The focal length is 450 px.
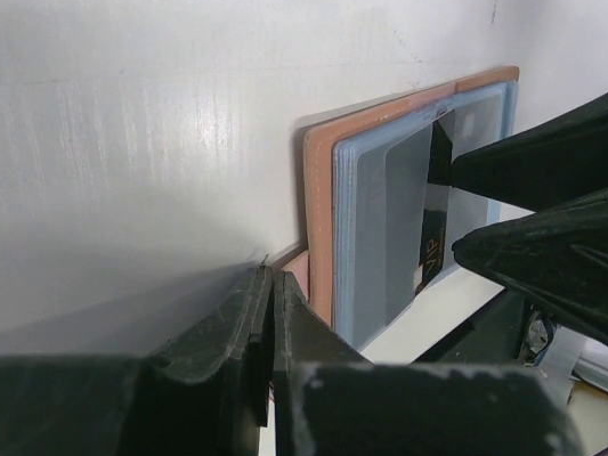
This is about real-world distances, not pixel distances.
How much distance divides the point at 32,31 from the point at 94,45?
0.01 meters

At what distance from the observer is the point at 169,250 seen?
0.401ft

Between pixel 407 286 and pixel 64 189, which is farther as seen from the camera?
pixel 407 286

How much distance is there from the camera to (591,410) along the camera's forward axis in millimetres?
774

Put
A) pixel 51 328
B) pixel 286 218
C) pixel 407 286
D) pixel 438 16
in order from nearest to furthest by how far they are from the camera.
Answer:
1. pixel 51 328
2. pixel 286 218
3. pixel 438 16
4. pixel 407 286

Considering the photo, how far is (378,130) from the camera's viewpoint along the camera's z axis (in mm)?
161

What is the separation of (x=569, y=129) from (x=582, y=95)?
18.9cm

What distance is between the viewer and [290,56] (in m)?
0.13

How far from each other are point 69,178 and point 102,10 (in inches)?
1.44

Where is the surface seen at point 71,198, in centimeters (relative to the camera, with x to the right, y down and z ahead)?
(-5.3, -0.7, 9.9)

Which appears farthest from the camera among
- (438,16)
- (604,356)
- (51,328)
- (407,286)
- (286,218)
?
(604,356)

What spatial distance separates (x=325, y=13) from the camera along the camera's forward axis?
0.447 feet

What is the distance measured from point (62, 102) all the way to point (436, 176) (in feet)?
0.52

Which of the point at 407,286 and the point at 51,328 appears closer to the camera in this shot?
the point at 51,328

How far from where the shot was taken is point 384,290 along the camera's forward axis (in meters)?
0.19

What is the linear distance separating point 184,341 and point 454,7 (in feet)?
0.57

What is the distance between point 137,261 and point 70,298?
1.8cm

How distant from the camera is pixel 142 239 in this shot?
0.378 ft

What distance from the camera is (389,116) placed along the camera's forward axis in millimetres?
168

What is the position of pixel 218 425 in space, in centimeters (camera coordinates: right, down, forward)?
(-1.0, 2.4, 5.3)

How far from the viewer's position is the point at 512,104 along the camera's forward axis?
0.24 m

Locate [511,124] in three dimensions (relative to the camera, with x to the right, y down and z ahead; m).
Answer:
(0.113, -0.056, 0.246)

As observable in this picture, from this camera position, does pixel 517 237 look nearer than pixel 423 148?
Yes
